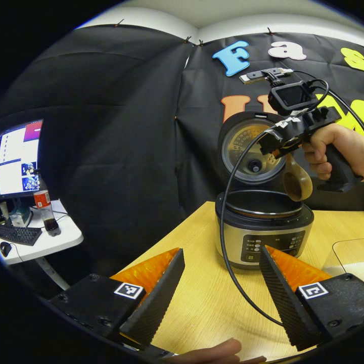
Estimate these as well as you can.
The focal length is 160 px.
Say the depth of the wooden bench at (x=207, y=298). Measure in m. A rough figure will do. 0.20 m
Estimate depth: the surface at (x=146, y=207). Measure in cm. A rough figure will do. 85 cm
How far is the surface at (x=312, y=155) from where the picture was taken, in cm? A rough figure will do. 17 cm
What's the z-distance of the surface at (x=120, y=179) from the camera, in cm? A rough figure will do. 77 cm
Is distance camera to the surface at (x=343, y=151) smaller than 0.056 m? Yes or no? No
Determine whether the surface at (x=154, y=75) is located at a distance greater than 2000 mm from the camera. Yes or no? No
